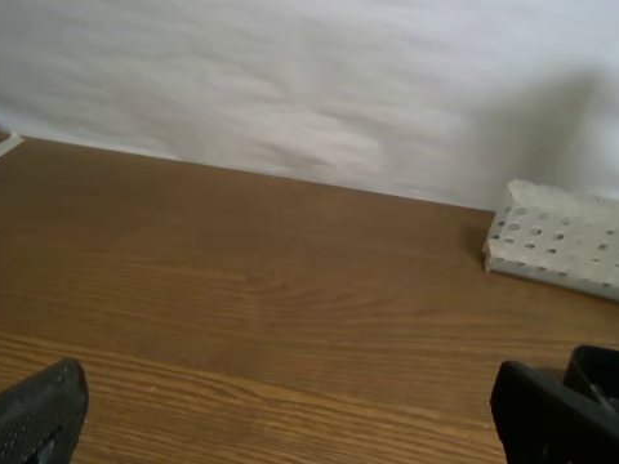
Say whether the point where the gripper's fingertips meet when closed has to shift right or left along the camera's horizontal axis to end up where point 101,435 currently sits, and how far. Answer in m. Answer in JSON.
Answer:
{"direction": "left", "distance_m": 0.125}

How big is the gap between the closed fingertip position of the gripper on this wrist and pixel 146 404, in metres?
0.22

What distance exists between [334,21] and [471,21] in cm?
16.7

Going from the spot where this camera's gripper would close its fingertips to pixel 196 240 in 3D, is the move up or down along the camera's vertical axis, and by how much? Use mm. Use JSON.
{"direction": "up", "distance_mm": 27}

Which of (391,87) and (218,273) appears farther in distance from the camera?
(391,87)

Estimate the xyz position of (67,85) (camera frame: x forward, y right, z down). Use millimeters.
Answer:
(607, -365, -221)

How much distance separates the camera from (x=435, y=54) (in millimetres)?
540

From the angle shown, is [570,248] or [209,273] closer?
[209,273]

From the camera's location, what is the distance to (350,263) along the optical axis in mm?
456

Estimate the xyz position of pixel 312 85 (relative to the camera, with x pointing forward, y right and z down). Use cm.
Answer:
(57.1, 0.4, -20.0)

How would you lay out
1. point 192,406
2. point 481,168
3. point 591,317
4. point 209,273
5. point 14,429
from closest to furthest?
point 14,429 → point 192,406 → point 209,273 → point 591,317 → point 481,168

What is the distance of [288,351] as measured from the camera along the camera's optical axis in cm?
33.5

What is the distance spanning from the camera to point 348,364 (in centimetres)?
33.2

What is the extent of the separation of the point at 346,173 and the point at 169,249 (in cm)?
29.8

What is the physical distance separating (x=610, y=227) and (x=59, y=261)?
54.6 cm

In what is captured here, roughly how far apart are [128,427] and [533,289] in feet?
1.37

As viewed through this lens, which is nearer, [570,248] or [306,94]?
[570,248]

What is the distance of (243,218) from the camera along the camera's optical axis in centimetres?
51.0

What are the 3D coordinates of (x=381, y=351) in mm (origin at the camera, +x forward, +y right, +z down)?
(350, 59, 99)

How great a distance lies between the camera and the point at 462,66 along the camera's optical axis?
1.781 feet

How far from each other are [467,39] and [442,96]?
0.07m

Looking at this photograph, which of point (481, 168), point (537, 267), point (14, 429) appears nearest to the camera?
point (14, 429)

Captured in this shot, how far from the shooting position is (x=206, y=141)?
62.4 centimetres

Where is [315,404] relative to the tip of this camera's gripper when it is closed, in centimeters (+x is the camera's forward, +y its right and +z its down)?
(20.0, 0.9, 8.6)

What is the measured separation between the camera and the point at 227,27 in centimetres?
54.7

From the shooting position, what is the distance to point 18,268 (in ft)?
1.23

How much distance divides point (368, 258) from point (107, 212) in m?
0.31
